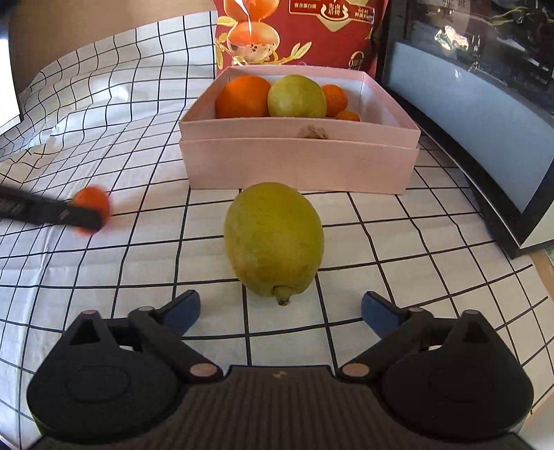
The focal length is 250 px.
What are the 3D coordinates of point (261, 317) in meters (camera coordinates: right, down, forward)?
(-0.011, 0.052, 0.152)

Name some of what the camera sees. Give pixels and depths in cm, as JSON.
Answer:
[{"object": "red printed bag", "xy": [305, 31], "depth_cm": 27.5}, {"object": "green-yellow fruit", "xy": [297, 96], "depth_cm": 22.3}]

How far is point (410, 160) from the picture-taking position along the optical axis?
0.642ft

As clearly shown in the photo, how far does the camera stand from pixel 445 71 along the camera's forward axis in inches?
8.51

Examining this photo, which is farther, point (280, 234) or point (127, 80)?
point (127, 80)

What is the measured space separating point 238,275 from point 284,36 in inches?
13.01

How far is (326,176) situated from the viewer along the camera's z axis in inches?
8.48

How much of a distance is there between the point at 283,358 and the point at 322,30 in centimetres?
38.0

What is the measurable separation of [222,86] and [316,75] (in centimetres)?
13.3

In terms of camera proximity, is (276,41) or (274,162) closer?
(274,162)

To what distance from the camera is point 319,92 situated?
0.230 m

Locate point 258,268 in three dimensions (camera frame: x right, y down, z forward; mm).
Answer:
(-10, 18, 127)

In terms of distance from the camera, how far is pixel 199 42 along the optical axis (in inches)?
13.97

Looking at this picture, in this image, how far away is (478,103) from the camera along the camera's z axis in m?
0.181

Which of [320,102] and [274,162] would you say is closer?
[274,162]

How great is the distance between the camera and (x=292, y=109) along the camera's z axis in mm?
227

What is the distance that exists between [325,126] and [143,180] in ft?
0.630

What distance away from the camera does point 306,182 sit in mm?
221
